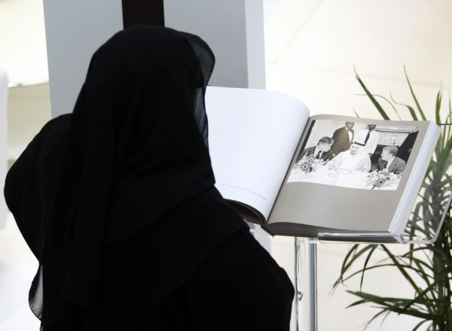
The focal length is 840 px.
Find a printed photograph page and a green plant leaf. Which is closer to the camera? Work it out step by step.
Printed photograph page: at (349, 172), depth ≈ 206.7 cm
Green plant leaf: at (414, 96), depth ≈ 260.6 cm
Depths: 206.7 < 260.6
Closer: printed photograph page
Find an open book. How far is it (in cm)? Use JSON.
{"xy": [314, 163], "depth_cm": 210.0}
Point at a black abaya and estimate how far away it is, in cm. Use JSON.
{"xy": [133, 195], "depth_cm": 163.6}
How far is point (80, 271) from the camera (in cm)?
165.3
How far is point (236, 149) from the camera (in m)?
2.187
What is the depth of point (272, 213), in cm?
205.1
